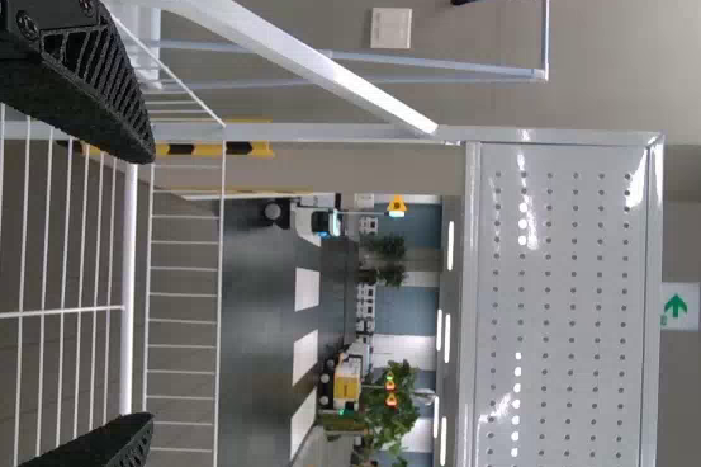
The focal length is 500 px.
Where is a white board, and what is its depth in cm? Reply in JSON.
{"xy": [569, 367], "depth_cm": 48.6}
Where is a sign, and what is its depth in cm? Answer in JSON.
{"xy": [680, 307], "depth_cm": 232.3}
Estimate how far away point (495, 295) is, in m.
0.49
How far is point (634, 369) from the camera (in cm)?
48.4
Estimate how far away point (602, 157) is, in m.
0.48
